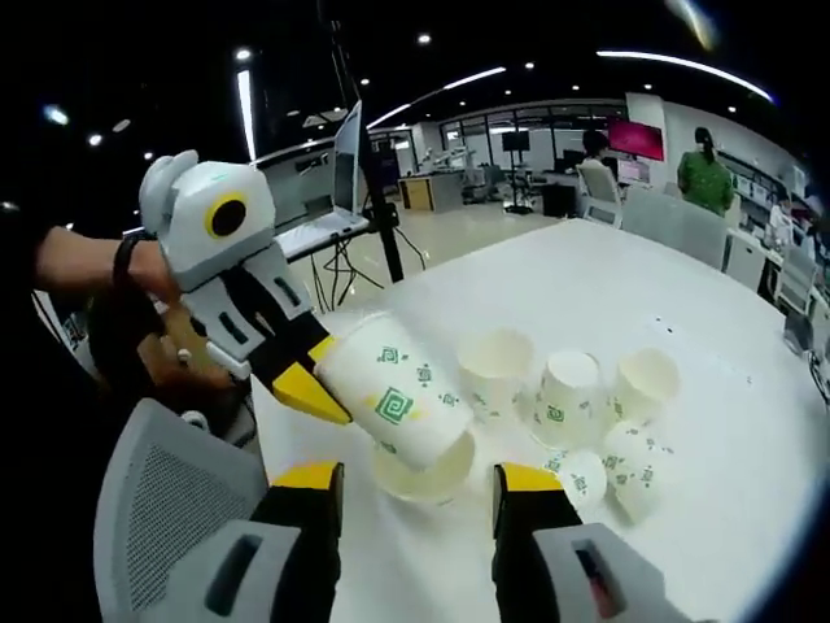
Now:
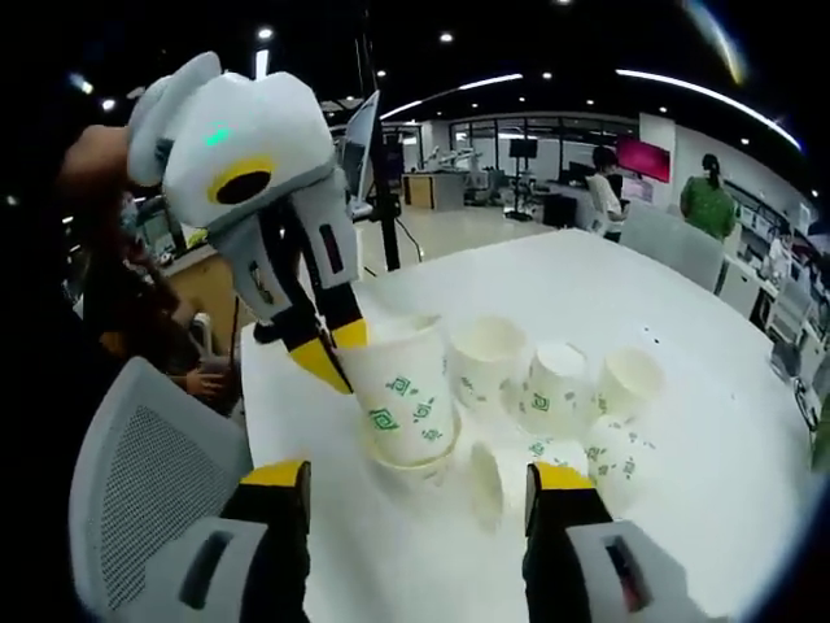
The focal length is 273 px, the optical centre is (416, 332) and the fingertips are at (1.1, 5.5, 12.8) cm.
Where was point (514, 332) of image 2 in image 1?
[522, 345]
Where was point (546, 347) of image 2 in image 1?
[557, 356]
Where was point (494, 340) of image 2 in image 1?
[502, 355]
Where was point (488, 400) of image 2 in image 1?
[501, 414]
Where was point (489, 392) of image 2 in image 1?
[502, 407]
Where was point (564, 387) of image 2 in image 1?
[578, 397]
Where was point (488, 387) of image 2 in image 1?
[500, 402]
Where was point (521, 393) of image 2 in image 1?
[535, 405]
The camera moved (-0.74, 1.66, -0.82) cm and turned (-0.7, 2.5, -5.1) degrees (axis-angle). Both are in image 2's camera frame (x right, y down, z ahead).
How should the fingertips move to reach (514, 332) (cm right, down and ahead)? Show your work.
Match in image 1: (522, 345)
Lens distortion: small
Corrected for the turn = (522, 345) rotated by (0.7, -2.5, 5.1) degrees = (507, 350)
Parallax in y = 350 − 332 = 18 px
Pixels from centre = 350 − 332 = 18 px
Depth = (focal length × move down − pixels from centre × move ahead) ÷ parallax = (273 × 1.66 − 18 × (-0.82)) ÷ 18 = (453.18 − (-14.76)) ÷ 18 = 467.94 ÷ 18 = 26.0 cm
Right of the camera ≈ 9.8 cm
Down from the camera ≈ 0.0 cm
From the fingertips = (right, down, depth) − fingertips = (9.8, 0.0, 26.0) − (1.1, 5.5, 12.8) = (8.7, -5.5, 13.2) cm
Between the fingers? no
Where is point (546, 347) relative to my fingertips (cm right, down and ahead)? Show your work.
Match in image 1: (557, 356)
Lens distortion: too large to triangulate
Depth by eye ≈ 23.6 cm
Right of the camera ≈ 12.3 cm
Down from the camera ≈ 1.4 cm
From the fingertips = (right, down, depth) − fingertips = (12.3, 1.4, 23.6) − (1.1, 5.5, 12.8) = (11.2, -4.1, 10.8) cm
Between the fingers? no
